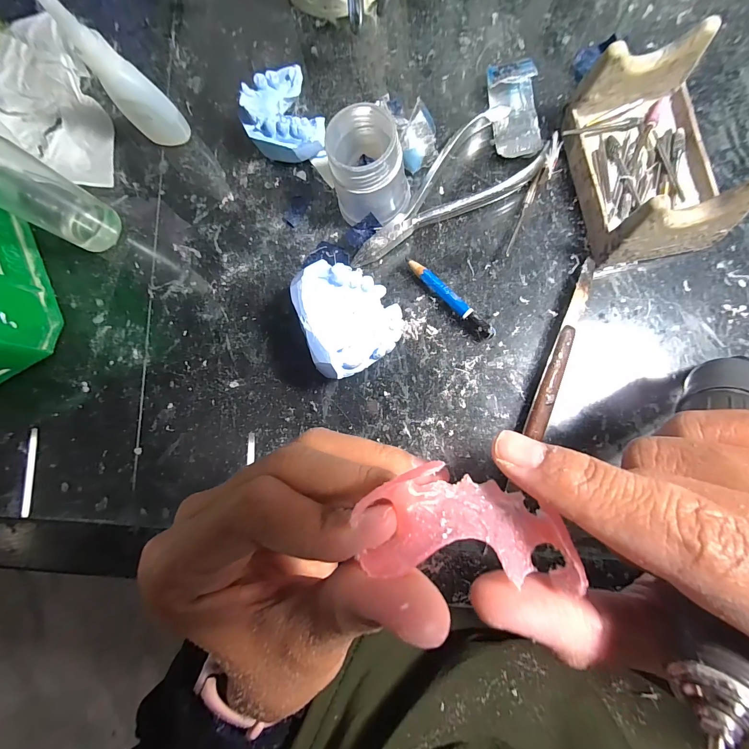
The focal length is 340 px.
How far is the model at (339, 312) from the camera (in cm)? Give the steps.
Edges: (320, 259), (360, 372)
True size across the view ≈ 6.7 cm
Size in pixels = sqrt((360 - 320)^2 + (372 - 259)^2) = 120 px
Depth = focal length * true size / size in pixels = 340 * 6.7 / 120 = 19.0 cm
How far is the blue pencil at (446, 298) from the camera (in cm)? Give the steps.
Edges: (407, 261), (489, 338)
True size across the view ≈ 6.6 cm
Size in pixels = sqrt((489 - 407)^2 + (338 - 261)^2) = 112 px
Depth = focal length * true size / size in pixels = 340 * 6.6 / 112 = 20.0 cm
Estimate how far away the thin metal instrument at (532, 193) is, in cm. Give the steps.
Edges: (560, 138), (505, 256)
True size across the view ≈ 7.7 cm
Size in pixels = sqrt((560 - 505)^2 + (256 - 138)^2) = 130 px
Depth = focal length * true size / size in pixels = 340 * 7.7 / 130 = 20.1 cm
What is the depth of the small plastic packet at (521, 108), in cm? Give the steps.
Edges: (511, 63), (517, 158)
True size across the view ≈ 5.7 cm
Size in pixels = sqrt((517 - 511)^2 + (158 - 63)^2) = 95 px
Depth = focal length * true size / size in pixels = 340 * 5.7 / 95 = 20.4 cm
